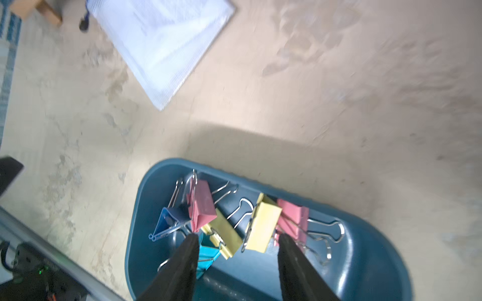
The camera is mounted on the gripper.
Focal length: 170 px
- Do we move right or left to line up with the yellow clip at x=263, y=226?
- right
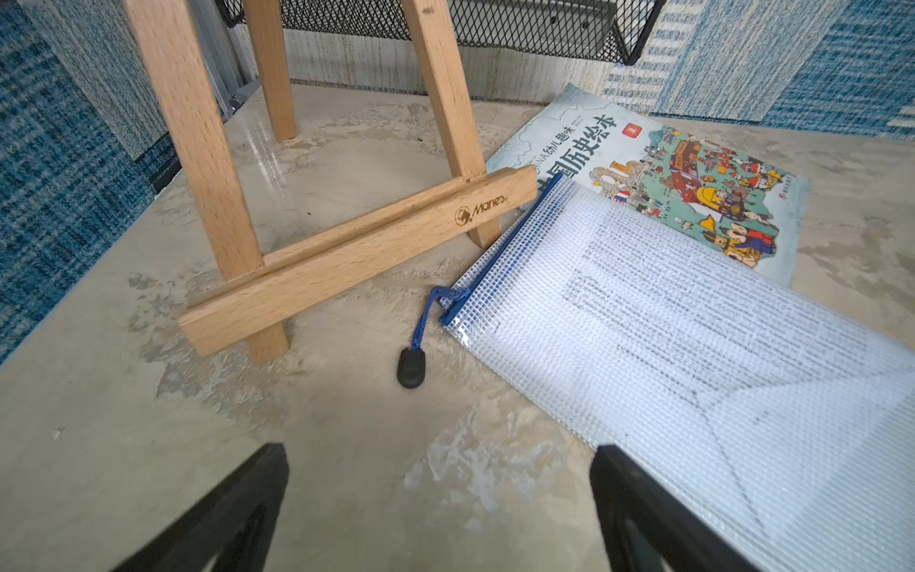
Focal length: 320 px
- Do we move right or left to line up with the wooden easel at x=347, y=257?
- left
